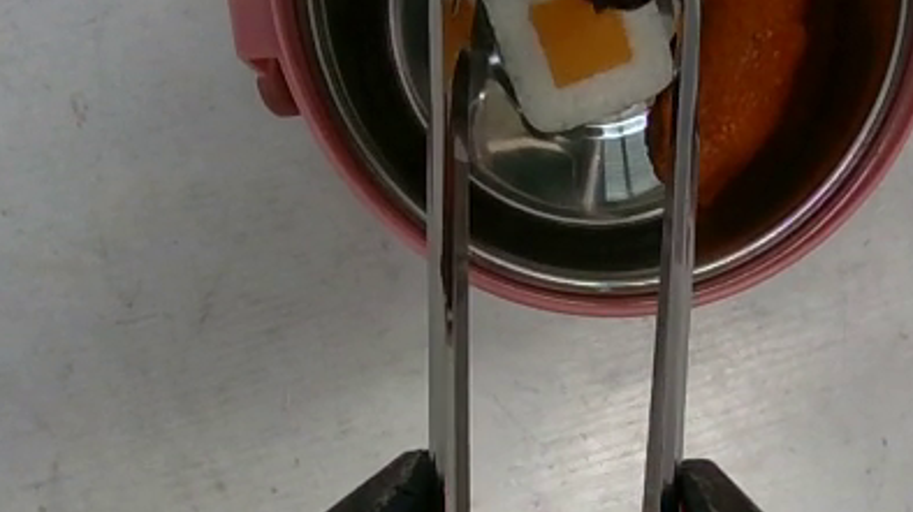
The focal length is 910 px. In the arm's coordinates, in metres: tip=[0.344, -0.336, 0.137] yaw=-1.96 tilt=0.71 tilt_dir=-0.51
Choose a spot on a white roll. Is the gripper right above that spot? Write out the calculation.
White roll: at (580, 42)
Spot straight below the gripper: (533, 356)
Error right in the image ≈ 0.011 m
Error up in the image ≈ 0.083 m
Image right, in the arm's axes = (cos(yaw), sin(yaw)) = (cos(-1.96), sin(-1.96)) = (-0.379, -0.925)
Image up, in the arm's axes = (-sin(yaw), cos(yaw)) = (0.925, -0.379)
Move = error right × image right + error up × image up = 0.011 × (-0.379, -0.925) + 0.083 × (0.925, -0.379) = (0.073, -0.042) m
Goal = tip + move = (0.344, -0.336) + (0.073, -0.042) = (0.417, -0.378) m
Length of the move = √(0.073² + (-0.042)²) = 0.084 m
Lined up (within 0.02 m)? 0.084 ≥ 0.02, so no
